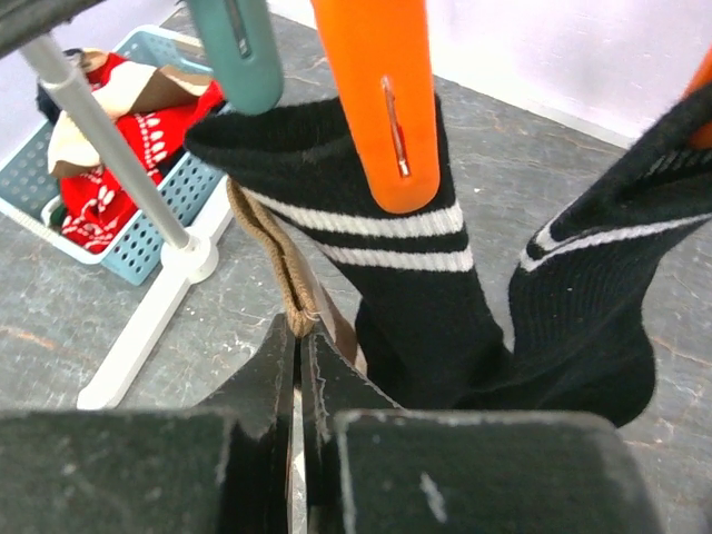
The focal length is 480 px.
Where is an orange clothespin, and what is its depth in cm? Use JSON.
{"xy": [374, 30], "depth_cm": 7.5}
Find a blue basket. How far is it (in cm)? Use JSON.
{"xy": [20, 189], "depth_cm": 57.3}
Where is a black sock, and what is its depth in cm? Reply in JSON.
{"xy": [292, 150], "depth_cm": 11.7}
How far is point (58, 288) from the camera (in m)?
0.56
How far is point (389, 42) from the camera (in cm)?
7.6
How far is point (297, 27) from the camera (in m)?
0.69
